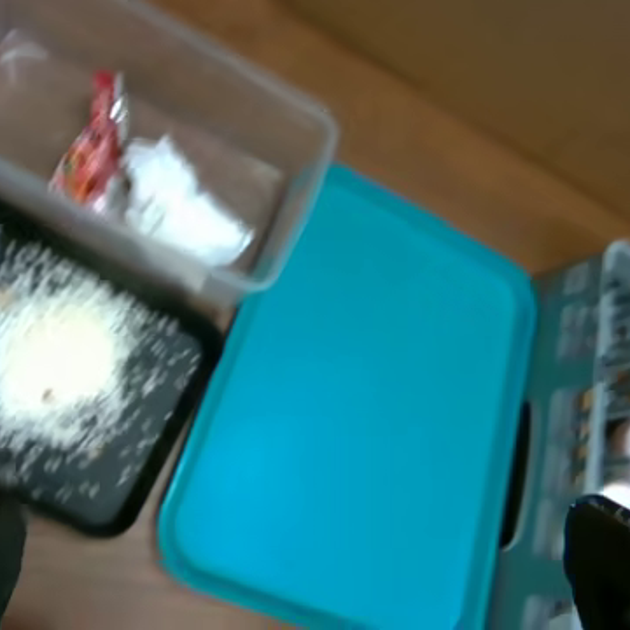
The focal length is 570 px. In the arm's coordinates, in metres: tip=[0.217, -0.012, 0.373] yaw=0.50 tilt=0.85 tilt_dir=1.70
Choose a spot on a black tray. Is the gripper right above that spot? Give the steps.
Black tray: pixel (98, 515)
Spot straight below the gripper: (103, 505)
Gap right in the picture ≈ -0.002 m
Gap up in the picture ≈ -0.007 m
Picture right, in the arm's axes = (cos(yaw), sin(yaw)) = (cos(0.50), sin(0.50)) = (0.878, 0.479)
Picture up, in the arm's axes = (-sin(yaw), cos(yaw)) = (-0.479, 0.878)
Move = gap right * picture right + gap up * picture up = -0.002 * (0.878, 0.479) + (-0.007) * (-0.479, 0.878) = (0.002, -0.007) m
Target = tip + move = (0.217, -0.012) + (0.002, -0.007) = (0.219, -0.019) m
Distance to move = sqrt(0.002^2 + (-0.007)^2) = 0.007 m
Lined up (within 0.02 m)? 0.007 < 0.02, so yes
